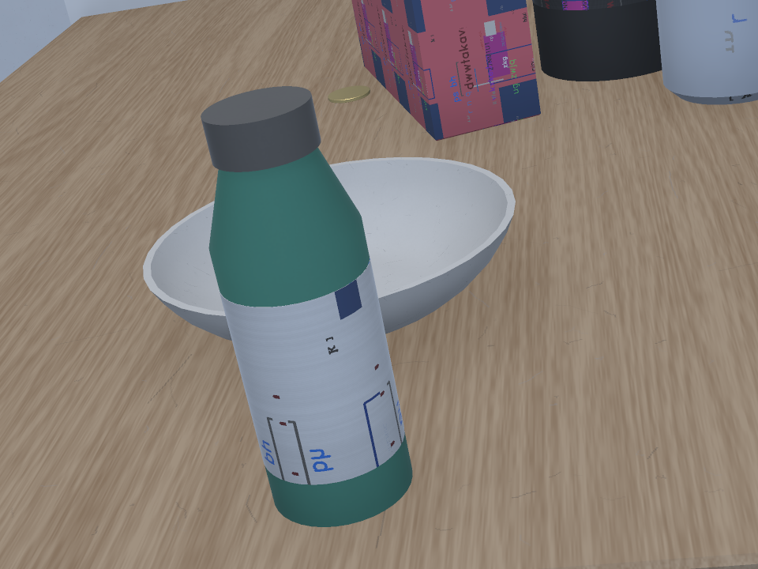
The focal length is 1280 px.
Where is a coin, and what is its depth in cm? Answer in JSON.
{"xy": [349, 94], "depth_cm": 75.8}
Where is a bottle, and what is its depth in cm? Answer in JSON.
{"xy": [303, 313], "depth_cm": 34.3}
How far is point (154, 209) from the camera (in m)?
0.64
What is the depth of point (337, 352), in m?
0.35
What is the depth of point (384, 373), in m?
0.37
